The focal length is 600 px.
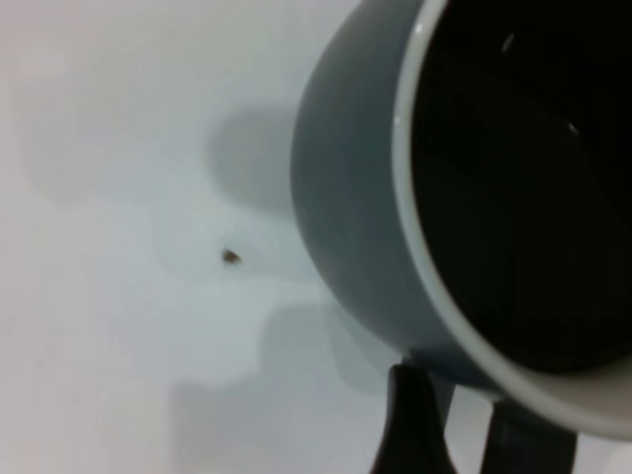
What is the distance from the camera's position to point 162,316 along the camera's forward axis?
170mm

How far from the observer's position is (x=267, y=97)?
0.17 meters

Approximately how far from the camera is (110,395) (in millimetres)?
170

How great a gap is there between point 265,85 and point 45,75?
0.06 metres

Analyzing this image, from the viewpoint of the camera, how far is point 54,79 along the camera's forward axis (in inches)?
6.32

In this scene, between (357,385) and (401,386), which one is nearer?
(401,386)

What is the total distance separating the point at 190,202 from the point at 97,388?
0.190 ft

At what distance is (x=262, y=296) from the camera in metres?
0.17

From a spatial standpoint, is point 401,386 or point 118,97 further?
point 118,97

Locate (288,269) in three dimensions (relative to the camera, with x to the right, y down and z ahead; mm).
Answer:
(-6, 8, 174)

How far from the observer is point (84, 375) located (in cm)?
16.8

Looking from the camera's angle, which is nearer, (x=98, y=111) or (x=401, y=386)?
(x=401, y=386)

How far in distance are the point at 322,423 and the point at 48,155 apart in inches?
4.24

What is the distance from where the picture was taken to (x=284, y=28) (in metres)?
0.17

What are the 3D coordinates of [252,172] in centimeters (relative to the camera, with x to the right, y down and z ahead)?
(-1.7, -2.0, 17.0)

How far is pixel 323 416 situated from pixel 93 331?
70mm

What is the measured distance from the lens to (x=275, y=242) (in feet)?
0.57

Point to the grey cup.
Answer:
(346, 197)
